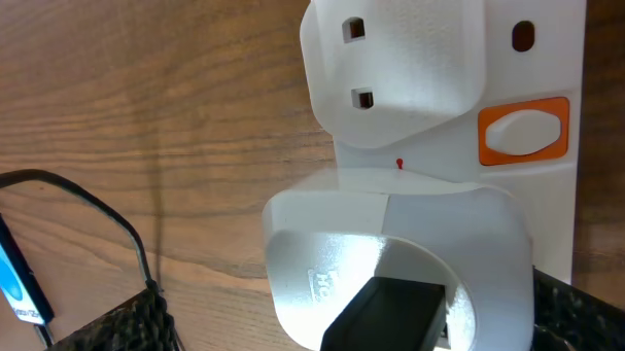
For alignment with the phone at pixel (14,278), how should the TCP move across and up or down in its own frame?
29.7 cm left; 14.4 cm down
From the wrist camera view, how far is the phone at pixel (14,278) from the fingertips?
37.5 cm
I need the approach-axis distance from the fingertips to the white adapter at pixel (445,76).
1.4 cm
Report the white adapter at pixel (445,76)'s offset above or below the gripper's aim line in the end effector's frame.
6.1 cm up
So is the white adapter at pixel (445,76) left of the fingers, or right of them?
Right
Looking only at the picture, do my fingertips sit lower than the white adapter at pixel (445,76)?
Yes
